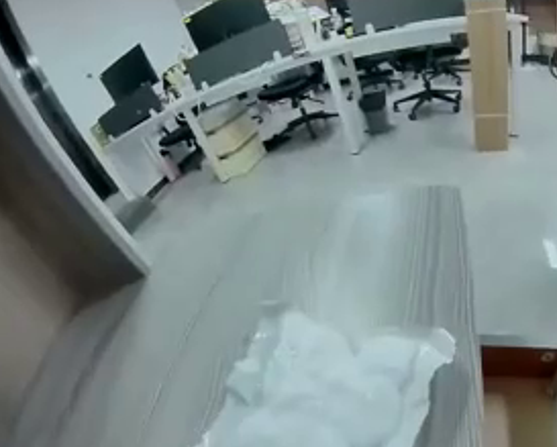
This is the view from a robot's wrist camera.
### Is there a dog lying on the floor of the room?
No, there is no dog.

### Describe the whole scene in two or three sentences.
A crumpled white, plastic-looking item lies on a grey streaked surface in the foreground. Behind it is an office with a pale floor, white-framed desks, dark monitors, grey dividers and black wheeled chairs. A tall light-brown box or panel stands near the desks.

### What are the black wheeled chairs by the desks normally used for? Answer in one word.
Sitting

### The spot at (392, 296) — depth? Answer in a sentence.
It's about 0.16 meters away.

